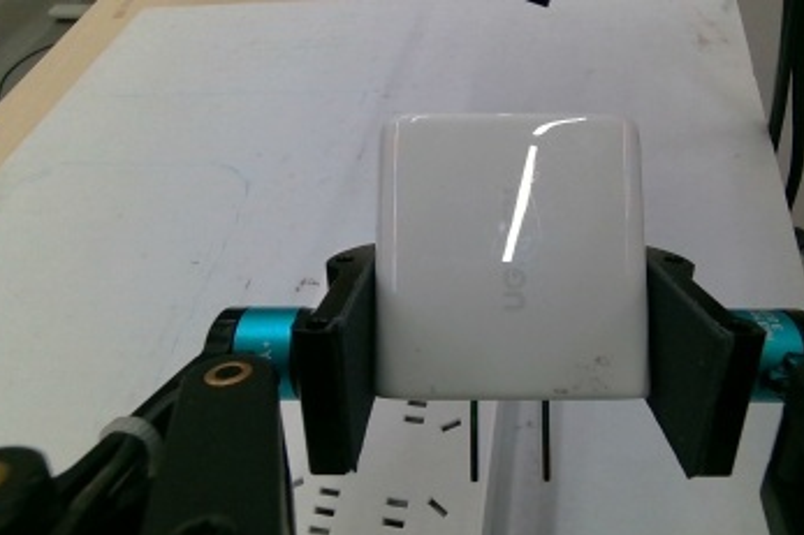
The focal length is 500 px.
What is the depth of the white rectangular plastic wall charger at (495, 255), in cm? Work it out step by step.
True size ≈ 4.7 cm
Edges: (378, 255), (642, 255)
Size in pixels = 642 - 378 = 264 px
Depth = focal length · true size / size in pixels = 500 · 4.7 / 264 = 8.9 cm
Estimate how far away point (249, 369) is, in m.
0.072
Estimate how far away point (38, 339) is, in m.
0.269
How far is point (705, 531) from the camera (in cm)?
17.8
